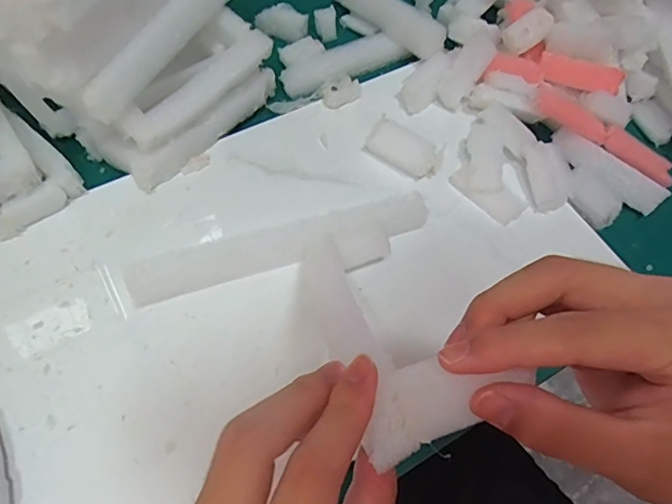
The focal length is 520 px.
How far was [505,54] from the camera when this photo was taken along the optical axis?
514 millimetres

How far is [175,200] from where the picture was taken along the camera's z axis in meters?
0.44

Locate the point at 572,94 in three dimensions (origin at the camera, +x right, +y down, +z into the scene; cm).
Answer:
(22.8, -15.2, 50.0)

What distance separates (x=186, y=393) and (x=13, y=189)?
0.21 m

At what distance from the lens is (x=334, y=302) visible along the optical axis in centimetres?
39.2

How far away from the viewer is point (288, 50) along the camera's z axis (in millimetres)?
524

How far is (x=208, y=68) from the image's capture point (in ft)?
1.40

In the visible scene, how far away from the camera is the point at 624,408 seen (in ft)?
0.61

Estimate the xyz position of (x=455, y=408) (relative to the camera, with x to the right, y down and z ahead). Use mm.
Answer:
(44, 58, 190)

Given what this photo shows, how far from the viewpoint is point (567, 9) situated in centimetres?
49.9

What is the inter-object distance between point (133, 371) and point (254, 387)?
8.9cm

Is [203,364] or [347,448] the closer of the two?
[347,448]

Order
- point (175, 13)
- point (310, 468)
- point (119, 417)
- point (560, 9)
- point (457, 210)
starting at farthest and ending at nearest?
point (560, 9), point (457, 210), point (175, 13), point (119, 417), point (310, 468)

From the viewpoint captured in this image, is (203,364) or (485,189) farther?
(485,189)

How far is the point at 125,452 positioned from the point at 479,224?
0.33m

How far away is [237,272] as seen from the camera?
0.41 metres

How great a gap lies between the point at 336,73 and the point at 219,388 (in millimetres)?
318

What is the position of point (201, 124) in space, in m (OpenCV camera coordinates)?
(-0.116, -0.110, 0.446)

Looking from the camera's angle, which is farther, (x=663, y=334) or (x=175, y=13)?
(x=175, y=13)

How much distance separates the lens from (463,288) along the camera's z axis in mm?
423

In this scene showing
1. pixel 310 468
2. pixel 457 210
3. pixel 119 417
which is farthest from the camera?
pixel 457 210

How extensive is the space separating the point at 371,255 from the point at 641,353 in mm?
252

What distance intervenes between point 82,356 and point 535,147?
0.41m
